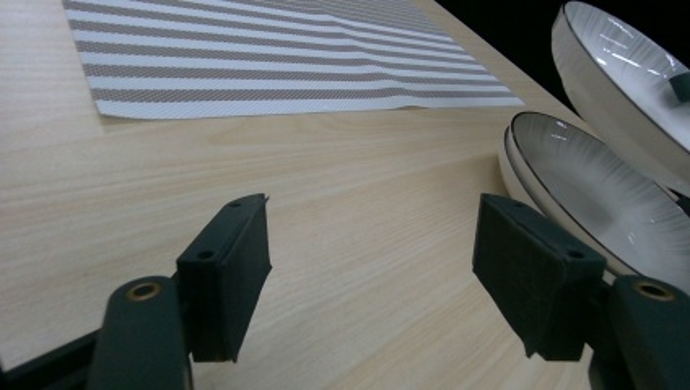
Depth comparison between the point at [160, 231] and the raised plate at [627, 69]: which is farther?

the raised plate at [627, 69]

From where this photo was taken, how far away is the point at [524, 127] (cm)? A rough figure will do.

29 cm

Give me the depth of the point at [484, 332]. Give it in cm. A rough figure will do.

18 cm

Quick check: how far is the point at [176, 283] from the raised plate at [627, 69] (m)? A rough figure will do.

0.36 m

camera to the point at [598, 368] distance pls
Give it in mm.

65 mm

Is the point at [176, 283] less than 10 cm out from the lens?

yes

